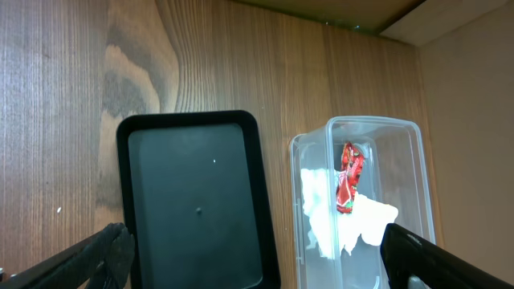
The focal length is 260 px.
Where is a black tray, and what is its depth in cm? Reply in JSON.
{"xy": [195, 193], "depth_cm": 37.4}
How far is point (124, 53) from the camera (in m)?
0.367
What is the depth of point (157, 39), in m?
0.388
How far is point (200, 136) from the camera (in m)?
0.389
